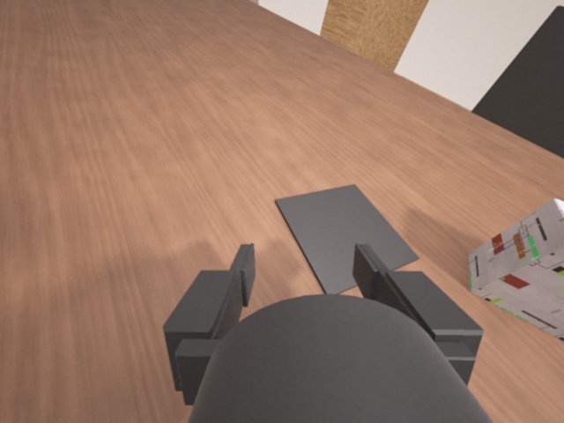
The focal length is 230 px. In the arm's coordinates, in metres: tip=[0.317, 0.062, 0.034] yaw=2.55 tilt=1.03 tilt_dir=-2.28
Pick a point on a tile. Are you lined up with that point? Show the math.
Tile: pixel (337, 233)
Spot straight below the gripper: (290, 285)
Gap right in the picture ≈ 0.043 m
Gap up in the picture ≈ 0.051 m
Picture right, in the arm's axes = (cos(yaw), sin(yaw)) = (cos(2.55), sin(2.55)) = (-0.830, 0.558)
Picture up, in the arm's axes = (-sin(yaw), cos(yaw)) = (-0.558, -0.830)
Move = gap right · picture right + gap up · picture up = 0.043 · (-0.830, 0.558) + 0.051 · (-0.558, -0.830) = (-0.064, -0.018) m
New position = tip + move = (0.317, 0.062) + (-0.064, -0.018) = (0.253, 0.044) m
Length of the move = √((-0.064)² + (-0.018)²) = 0.066 m
Lined up (within 0.02 m)? 0.066 ≥ 0.02, so no
